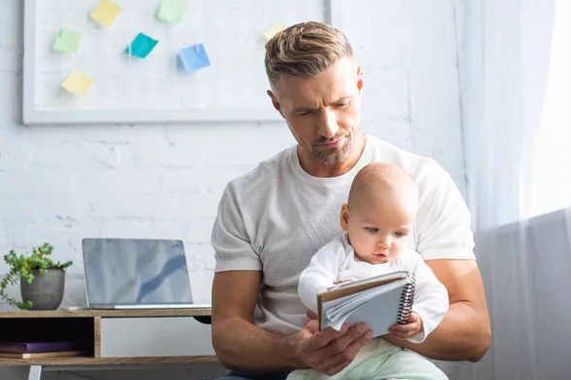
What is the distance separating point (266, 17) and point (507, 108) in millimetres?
958

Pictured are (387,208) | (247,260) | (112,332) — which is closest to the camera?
(387,208)

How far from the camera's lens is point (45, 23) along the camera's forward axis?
9.11 ft

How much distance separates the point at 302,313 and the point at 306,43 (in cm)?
56

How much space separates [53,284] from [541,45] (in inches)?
62.2

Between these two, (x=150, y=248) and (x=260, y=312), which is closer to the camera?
(x=260, y=312)

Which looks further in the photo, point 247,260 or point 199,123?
point 199,123

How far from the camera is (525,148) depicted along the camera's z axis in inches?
82.6

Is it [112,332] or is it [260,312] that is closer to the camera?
[260,312]

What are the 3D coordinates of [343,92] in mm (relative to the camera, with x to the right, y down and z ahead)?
(118, -199, 1609)

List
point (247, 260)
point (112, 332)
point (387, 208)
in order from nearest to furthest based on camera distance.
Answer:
point (387, 208) < point (247, 260) < point (112, 332)

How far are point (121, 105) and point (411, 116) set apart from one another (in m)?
1.02

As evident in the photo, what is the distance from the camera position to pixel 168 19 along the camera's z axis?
277cm

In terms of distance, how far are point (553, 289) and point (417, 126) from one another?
1.01 metres

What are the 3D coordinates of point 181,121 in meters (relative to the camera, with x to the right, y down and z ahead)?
(-0.36, -0.24, 2.73)

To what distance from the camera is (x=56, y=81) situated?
2.75m

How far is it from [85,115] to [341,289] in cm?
178

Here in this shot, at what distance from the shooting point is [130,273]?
2.46 m

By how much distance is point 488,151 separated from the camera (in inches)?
96.2

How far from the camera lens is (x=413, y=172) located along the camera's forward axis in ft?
5.48

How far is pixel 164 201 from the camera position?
2.72 metres

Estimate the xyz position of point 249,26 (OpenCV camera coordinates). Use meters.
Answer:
(-0.13, -0.58, 2.79)

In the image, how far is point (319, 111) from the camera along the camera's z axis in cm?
161
